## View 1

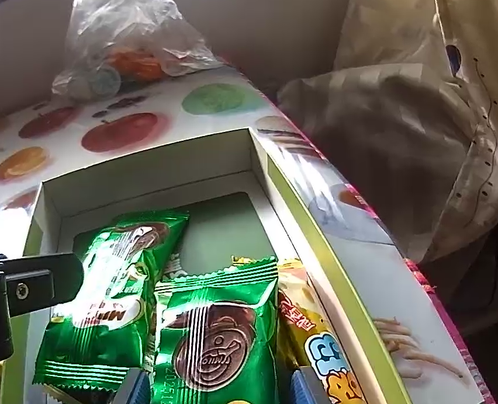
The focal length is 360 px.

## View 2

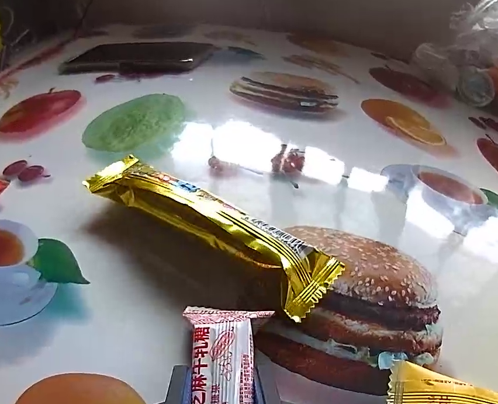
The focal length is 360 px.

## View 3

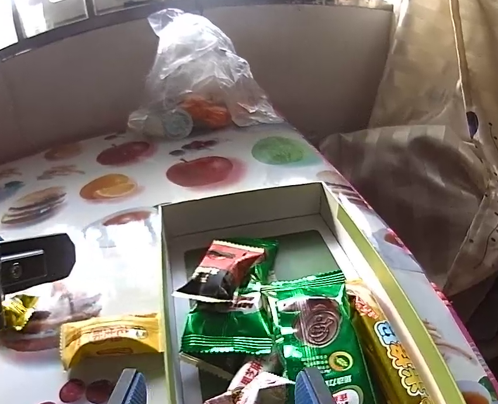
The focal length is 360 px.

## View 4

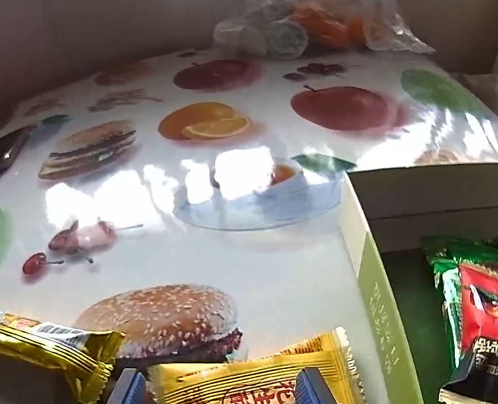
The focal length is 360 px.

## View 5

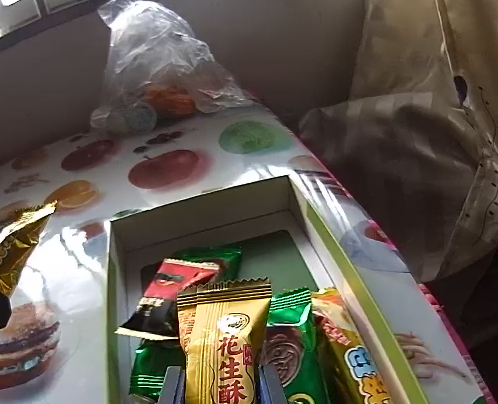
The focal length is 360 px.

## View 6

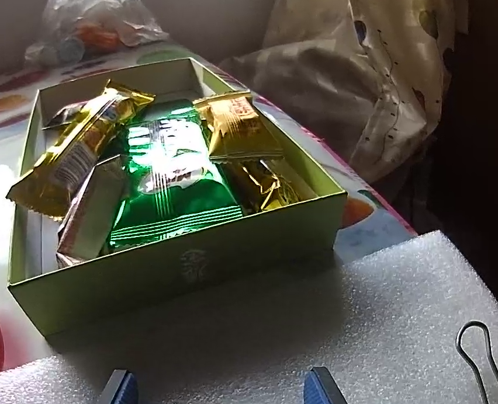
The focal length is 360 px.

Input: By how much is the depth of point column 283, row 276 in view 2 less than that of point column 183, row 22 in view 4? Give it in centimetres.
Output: 32.8 centimeters
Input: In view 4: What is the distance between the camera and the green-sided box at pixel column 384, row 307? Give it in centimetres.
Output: 12.3 centimeters
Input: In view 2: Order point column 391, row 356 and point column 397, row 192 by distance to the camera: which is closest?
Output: point column 391, row 356
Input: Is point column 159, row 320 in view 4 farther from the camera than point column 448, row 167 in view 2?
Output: nope
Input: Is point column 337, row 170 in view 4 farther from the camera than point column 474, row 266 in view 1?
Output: nope
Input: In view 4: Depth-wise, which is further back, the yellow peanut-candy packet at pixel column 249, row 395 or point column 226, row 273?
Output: point column 226, row 273
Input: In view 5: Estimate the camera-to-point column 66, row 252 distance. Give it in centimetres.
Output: 30.2 centimeters
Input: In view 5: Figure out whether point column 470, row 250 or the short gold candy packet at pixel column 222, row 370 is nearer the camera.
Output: the short gold candy packet at pixel column 222, row 370
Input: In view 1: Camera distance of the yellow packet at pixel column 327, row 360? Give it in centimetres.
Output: 12.0 centimeters
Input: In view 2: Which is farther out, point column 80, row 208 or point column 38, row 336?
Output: point column 80, row 208
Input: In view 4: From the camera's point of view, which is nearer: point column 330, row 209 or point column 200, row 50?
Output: point column 330, row 209
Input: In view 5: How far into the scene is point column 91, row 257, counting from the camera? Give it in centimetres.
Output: 29.1 centimeters
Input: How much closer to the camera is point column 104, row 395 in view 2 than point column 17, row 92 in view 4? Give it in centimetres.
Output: 36.4 centimeters
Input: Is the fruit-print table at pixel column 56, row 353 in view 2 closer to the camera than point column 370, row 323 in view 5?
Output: yep
